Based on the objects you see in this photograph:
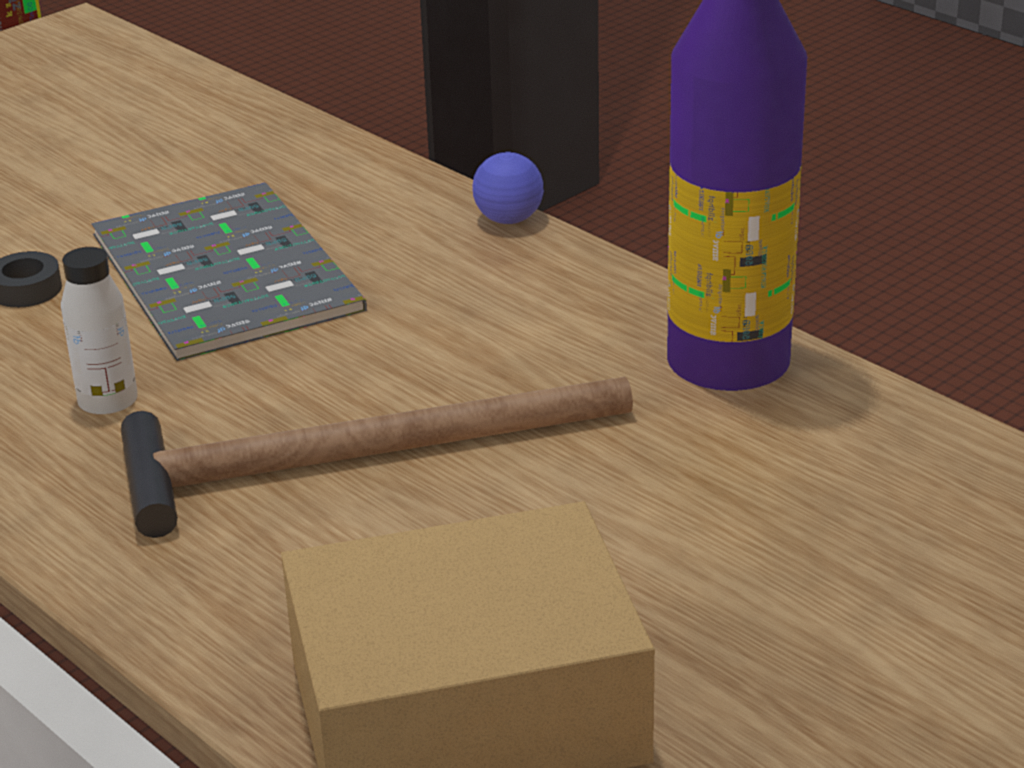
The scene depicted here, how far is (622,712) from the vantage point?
1.06 meters

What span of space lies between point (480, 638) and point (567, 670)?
5.1cm

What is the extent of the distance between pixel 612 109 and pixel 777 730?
8.476ft

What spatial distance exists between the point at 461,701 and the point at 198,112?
0.91 meters

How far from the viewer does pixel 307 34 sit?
392.5 cm

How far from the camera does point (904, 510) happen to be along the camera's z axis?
1271 mm

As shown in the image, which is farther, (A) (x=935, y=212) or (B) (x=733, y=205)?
(A) (x=935, y=212)

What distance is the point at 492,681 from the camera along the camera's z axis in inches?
40.40

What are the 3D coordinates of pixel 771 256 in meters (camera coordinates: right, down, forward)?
(0.174, -0.086, 1.343)

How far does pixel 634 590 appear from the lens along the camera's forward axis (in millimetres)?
1211

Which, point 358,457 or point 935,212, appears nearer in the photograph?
point 358,457

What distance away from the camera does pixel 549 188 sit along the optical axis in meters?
3.26

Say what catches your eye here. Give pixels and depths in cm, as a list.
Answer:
- ball (507, 188): 157.2 cm

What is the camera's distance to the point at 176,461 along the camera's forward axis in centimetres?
130.0

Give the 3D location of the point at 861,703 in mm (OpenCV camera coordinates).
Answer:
(196, 179, 1121)

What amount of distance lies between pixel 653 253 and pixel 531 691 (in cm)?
215.1

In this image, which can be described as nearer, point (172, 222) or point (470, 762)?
point (470, 762)

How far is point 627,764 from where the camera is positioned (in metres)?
1.08
